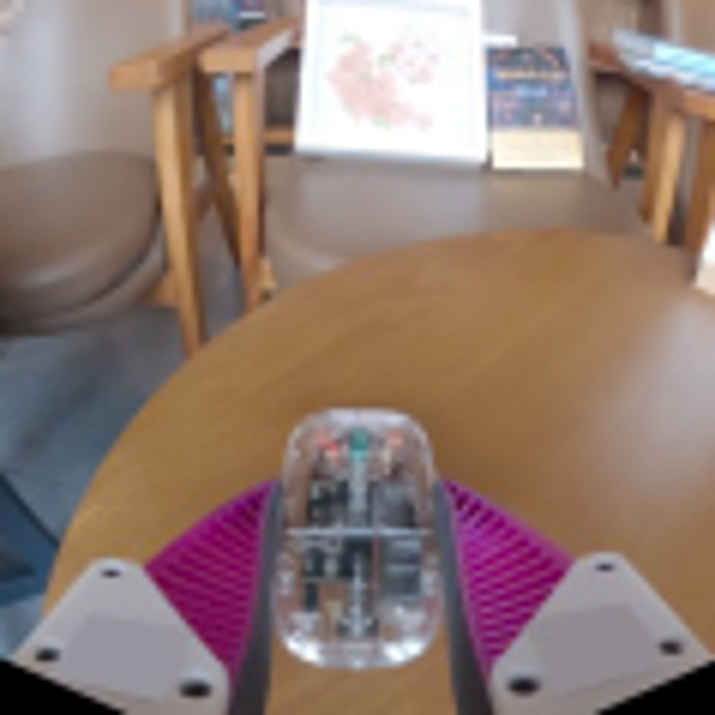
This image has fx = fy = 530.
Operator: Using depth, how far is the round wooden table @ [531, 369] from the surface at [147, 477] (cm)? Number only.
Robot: 22.1
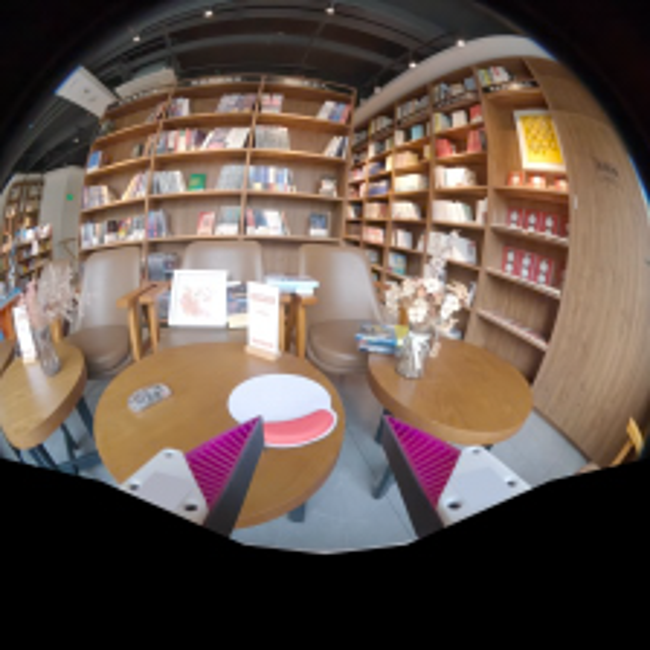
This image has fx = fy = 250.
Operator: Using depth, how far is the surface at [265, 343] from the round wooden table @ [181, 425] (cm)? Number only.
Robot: 36.0
